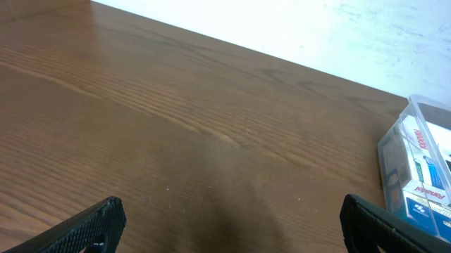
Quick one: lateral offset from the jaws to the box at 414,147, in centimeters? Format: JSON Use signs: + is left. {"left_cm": -25.6}
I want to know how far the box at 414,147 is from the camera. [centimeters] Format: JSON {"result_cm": 31.1}
